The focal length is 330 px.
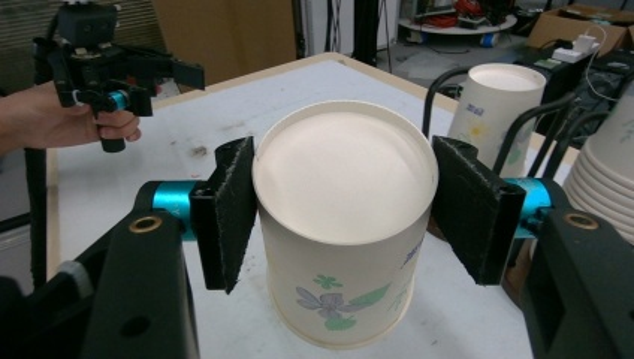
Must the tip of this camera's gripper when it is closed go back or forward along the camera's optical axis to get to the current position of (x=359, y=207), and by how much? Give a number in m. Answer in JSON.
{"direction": "back", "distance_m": 0.025}

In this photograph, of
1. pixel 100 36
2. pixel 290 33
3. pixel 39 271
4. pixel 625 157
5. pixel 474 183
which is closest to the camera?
pixel 474 183

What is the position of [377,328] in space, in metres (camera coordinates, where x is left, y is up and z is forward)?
(-0.022, -0.055, 0.120)

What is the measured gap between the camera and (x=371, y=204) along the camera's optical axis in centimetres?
8.7

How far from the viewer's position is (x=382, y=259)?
3.42 inches

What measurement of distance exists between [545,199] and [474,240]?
0.72 inches

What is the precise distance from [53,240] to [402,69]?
2402 mm

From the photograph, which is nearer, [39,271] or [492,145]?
[492,145]

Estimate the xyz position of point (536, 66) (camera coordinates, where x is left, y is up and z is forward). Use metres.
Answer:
(-0.904, 0.463, 1.328)

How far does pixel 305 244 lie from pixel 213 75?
193.7cm

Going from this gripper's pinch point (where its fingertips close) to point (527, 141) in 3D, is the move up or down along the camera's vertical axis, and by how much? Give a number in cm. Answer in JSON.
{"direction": "up", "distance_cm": 3.6}

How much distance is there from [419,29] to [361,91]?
97.91 inches

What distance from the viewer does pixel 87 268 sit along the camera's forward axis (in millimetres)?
66

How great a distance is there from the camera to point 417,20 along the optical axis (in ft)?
9.04

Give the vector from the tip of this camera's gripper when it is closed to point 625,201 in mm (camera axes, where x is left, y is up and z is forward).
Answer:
(-163, -6, 68)

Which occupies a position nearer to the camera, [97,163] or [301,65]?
[97,163]

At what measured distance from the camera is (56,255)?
1.013ft

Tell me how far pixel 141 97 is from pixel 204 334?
194mm

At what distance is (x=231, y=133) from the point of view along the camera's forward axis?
0.47 meters

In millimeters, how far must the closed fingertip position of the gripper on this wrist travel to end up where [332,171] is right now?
21

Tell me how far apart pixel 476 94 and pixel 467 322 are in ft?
0.55

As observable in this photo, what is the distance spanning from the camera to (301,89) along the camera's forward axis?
0.57 meters

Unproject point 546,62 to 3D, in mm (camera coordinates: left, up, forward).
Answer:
(-964, 490, 1351)

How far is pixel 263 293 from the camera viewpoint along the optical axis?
0.26 meters

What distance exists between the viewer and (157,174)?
402 millimetres

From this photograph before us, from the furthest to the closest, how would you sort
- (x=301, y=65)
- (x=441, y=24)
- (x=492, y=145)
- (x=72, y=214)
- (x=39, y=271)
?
(x=441, y=24)
(x=301, y=65)
(x=39, y=271)
(x=72, y=214)
(x=492, y=145)
